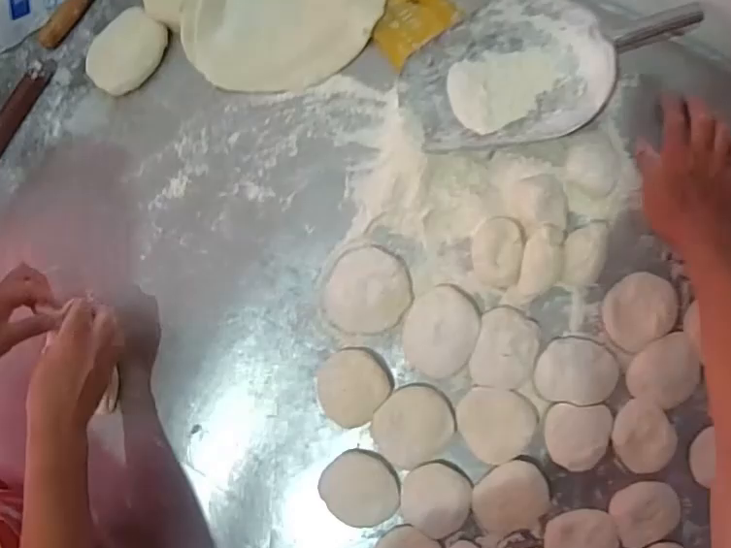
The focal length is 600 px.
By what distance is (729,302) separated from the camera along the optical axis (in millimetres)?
395

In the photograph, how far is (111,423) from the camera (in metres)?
0.584

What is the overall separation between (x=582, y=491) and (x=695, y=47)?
47.1cm

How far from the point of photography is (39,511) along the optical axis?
0.403 m

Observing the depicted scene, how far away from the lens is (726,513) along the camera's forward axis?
0.943ft

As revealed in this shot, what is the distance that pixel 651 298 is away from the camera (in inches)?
19.62

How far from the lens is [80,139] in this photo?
2.034 ft

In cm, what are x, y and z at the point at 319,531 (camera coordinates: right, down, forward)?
(-4.8, 24.5, 53.6)

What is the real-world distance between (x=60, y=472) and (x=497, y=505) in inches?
14.91

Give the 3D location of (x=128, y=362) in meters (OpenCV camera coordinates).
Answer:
(-0.249, 0.092, 0.590)

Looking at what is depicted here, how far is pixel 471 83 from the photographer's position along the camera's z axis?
0.549 metres

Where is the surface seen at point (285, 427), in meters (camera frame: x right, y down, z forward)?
(-0.077, 0.146, 0.557)

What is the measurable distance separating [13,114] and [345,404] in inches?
20.71

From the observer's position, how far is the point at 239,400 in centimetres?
56.7

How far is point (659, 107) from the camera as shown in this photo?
0.525 meters
